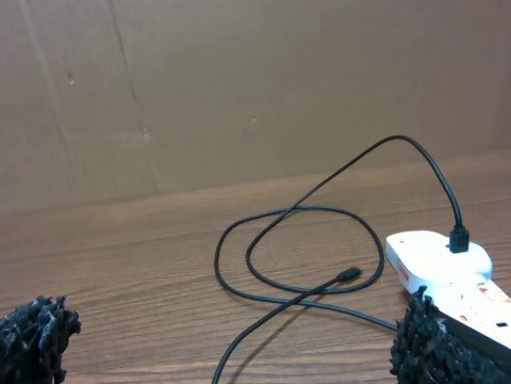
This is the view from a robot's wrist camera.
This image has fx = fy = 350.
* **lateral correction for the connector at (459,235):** right
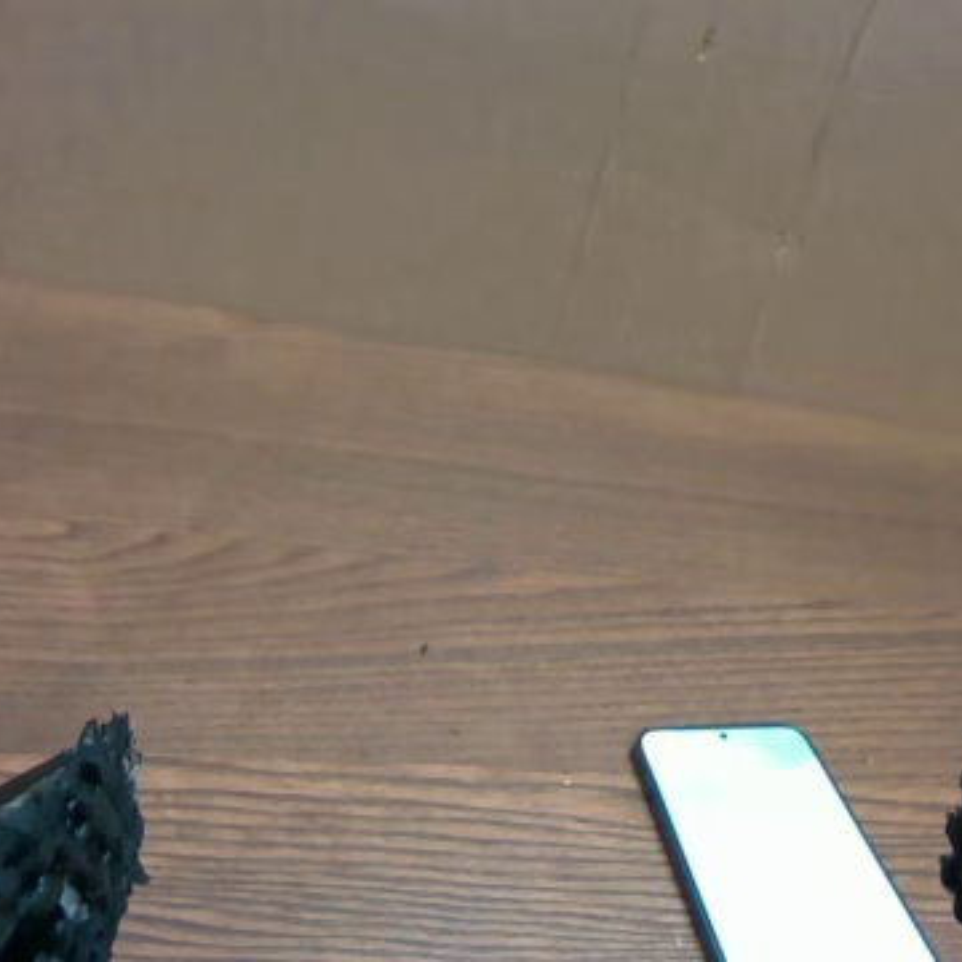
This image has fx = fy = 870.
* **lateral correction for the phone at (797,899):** right
